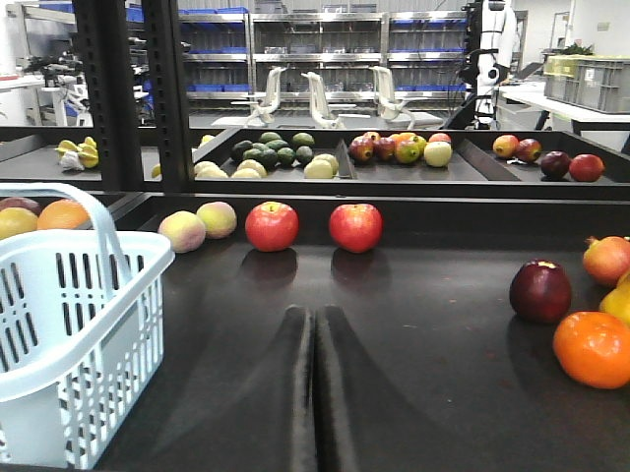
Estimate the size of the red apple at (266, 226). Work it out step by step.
True size ≈ 9.6 cm
Opposite edges: (245, 226), (298, 226)
Size in pixels = 298 - 245 = 53 px
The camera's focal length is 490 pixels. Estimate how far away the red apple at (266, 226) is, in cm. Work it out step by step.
Depth = focal length * true size / size in pixels = 490 * 9.6 / 53 = 88.8 cm
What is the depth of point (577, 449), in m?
0.455
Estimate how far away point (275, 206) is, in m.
0.897
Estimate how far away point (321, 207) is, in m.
0.987
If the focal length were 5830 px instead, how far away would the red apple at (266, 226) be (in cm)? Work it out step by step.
Depth = focal length * true size / size in pixels = 5830 * 9.6 / 53 = 1056.0 cm
